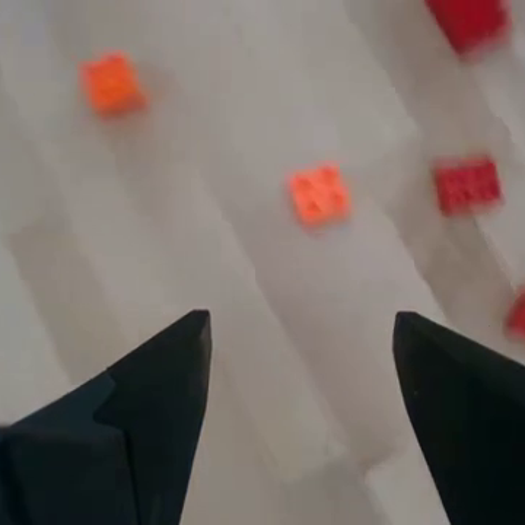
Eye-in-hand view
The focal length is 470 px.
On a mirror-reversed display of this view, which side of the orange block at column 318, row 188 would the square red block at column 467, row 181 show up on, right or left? left
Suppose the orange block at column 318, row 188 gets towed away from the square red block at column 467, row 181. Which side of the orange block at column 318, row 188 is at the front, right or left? left
